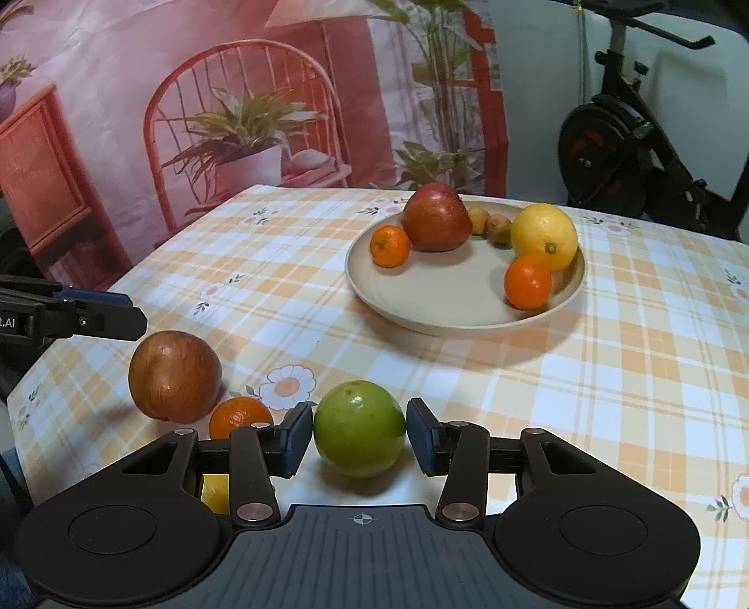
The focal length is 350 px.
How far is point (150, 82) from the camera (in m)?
0.45
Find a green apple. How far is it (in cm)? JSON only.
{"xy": [360, 424], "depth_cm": 13.3}
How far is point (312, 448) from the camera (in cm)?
19.1
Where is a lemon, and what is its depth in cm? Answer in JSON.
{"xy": [542, 231], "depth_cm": 22.4}
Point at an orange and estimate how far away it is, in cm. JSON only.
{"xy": [388, 244], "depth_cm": 28.6}
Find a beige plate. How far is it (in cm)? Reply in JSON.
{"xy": [451, 294], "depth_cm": 26.1}
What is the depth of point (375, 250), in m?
0.29
